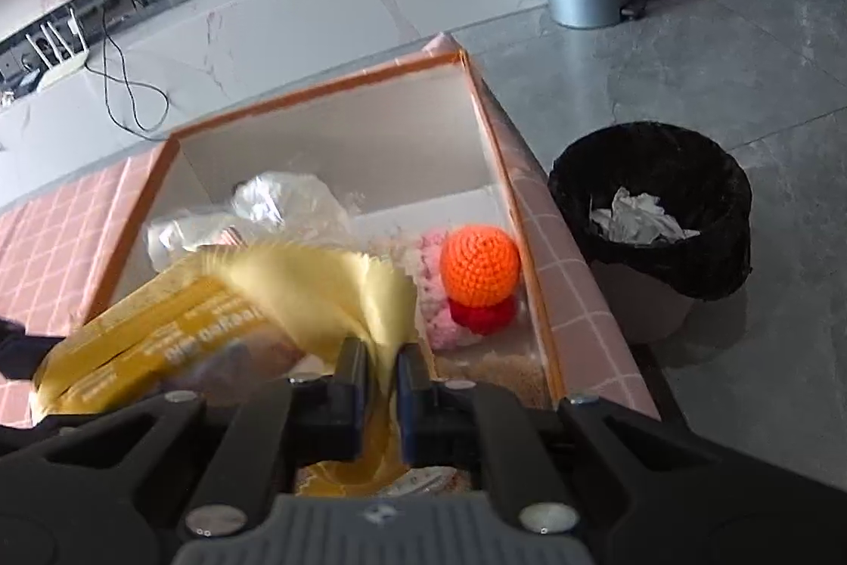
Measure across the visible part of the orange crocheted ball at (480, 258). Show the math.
Actual span ~ 4.0 cm
Opposite edges: (480, 225), (480, 306)
Span in pixels = 306 - 225 = 81 px
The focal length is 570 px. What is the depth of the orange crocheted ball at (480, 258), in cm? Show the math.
Distance = focal length * actual span / span in pixels = 570 * 4.0 / 81 = 28.1 cm
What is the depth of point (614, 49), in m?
1.318
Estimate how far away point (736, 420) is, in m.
0.590
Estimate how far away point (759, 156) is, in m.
0.900
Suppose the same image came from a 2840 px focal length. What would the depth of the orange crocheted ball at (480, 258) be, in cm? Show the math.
Distance = focal length * actual span / span in pixels = 2840 * 4.0 / 81 = 140.2 cm
